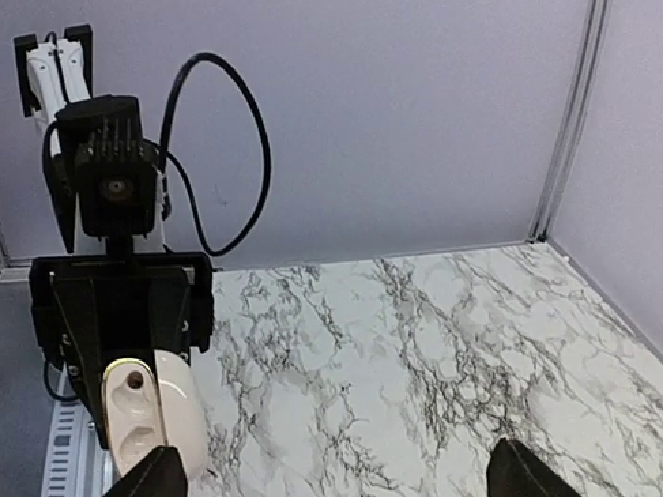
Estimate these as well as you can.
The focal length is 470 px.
Prompt: So how far away from us is the case at (135, 409) in this picture?
(1) 16.3 centimetres
(2) 6.0 centimetres
(3) 26.8 centimetres
(4) 9.9 centimetres
Response: (1) 16.3 centimetres

Prompt: Please tell me the depth of the surface at (509, 56) as seen from the camera.
(1) 141.0 centimetres
(2) 70.0 centimetres
Response: (2) 70.0 centimetres

Prompt: Tell me how far into the scene the surface at (621, 356) sits, measured from the camera.
(1) 225.7 centimetres
(2) 59.7 centimetres
(3) 438.6 centimetres
(4) 116.1 centimetres
Response: (2) 59.7 centimetres

